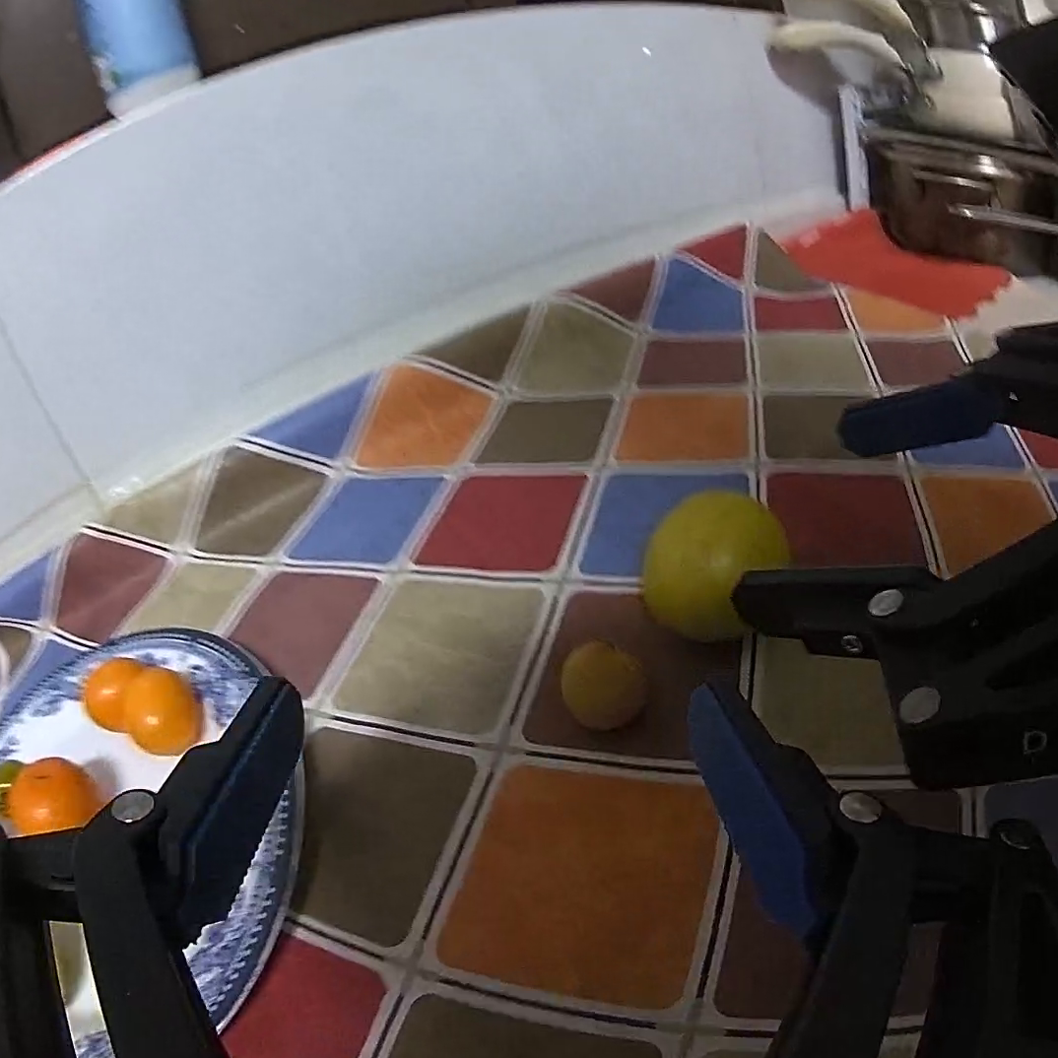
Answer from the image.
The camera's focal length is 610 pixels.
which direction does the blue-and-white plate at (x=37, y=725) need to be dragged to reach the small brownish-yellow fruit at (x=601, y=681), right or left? Right
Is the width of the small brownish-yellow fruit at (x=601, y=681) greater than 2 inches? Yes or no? No
